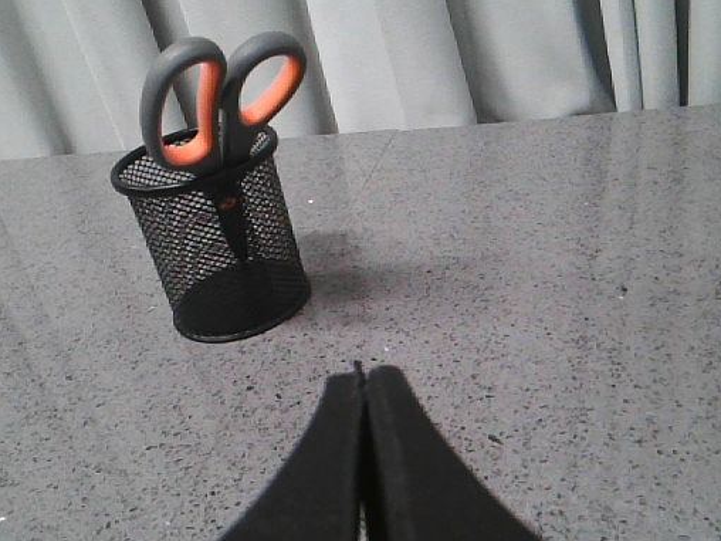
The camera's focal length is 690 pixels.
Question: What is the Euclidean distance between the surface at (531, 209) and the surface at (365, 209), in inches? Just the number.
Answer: 4.6

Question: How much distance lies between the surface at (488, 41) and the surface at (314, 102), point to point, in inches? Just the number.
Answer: 6.7

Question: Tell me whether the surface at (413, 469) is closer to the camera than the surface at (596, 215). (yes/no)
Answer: yes

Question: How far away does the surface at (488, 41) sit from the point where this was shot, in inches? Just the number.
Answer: 23.7

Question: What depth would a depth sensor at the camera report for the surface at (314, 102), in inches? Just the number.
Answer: 25.8

